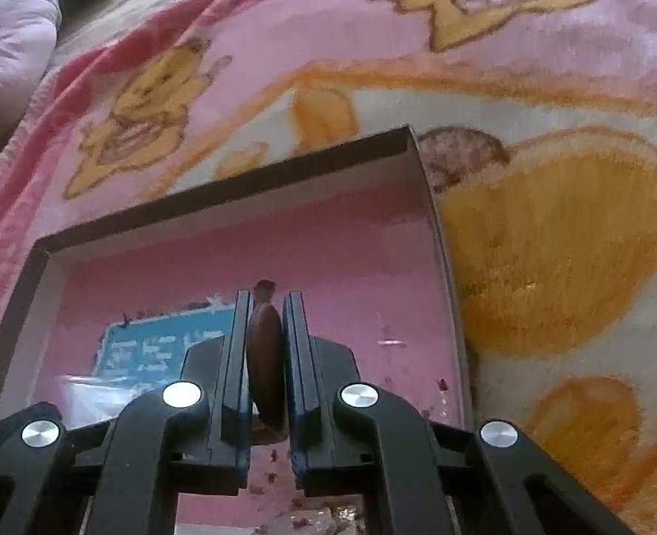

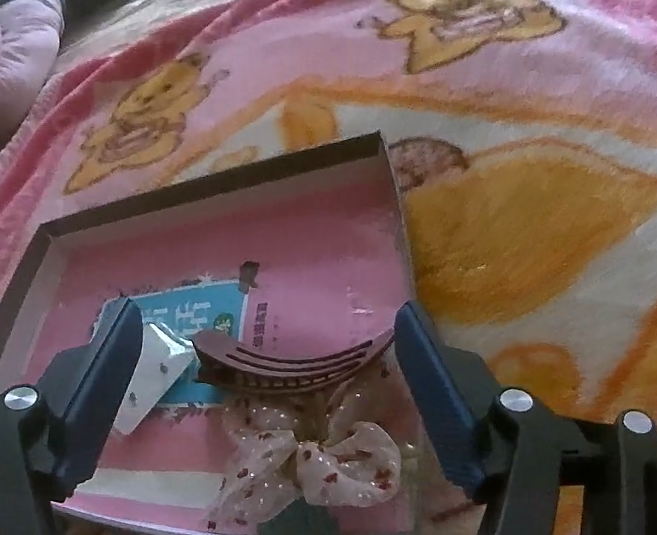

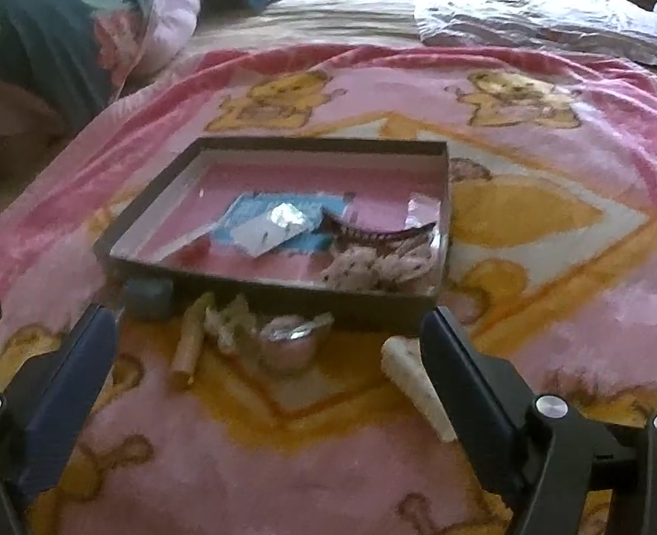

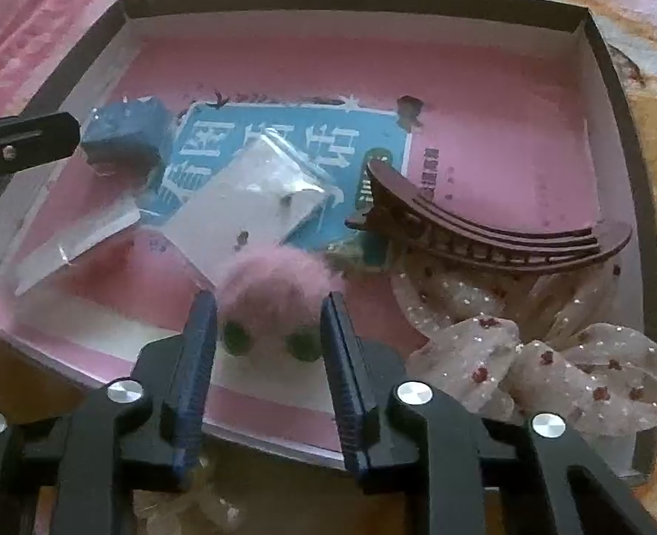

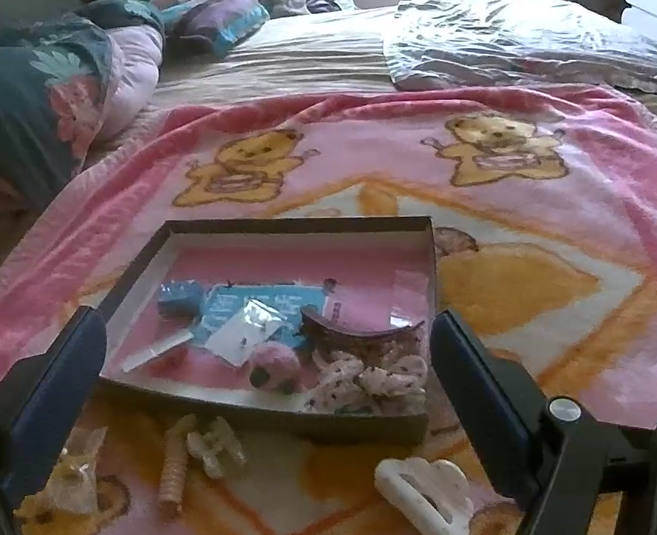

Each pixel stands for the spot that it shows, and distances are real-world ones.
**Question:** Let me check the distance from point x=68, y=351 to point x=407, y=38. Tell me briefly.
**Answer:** A string stretched from point x=68, y=351 to point x=407, y=38 would measure 117.5cm.

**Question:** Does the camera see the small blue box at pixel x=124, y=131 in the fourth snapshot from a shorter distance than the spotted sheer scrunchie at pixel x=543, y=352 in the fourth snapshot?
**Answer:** No

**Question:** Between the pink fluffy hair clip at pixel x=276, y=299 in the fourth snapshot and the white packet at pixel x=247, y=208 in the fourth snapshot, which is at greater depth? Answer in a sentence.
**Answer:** Between the white packet at pixel x=247, y=208 in the fourth snapshot and the pink fluffy hair clip at pixel x=276, y=299 in the fourth snapshot, the one that lies farther from the camera is the white packet.

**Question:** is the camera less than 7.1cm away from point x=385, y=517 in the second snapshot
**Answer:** No

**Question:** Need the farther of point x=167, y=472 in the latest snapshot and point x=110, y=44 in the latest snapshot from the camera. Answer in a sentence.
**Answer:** Looking at point x=167, y=472 in the latest snapshot and point x=110, y=44 in the latest snapshot, the one further back is point x=110, y=44 in the latest snapshot.

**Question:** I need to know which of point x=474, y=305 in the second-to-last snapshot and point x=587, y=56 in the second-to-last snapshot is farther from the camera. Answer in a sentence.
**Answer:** Of point x=474, y=305 in the second-to-last snapshot and point x=587, y=56 in the second-to-last snapshot, the one with the larger depth is point x=587, y=56 in the second-to-last snapshot.

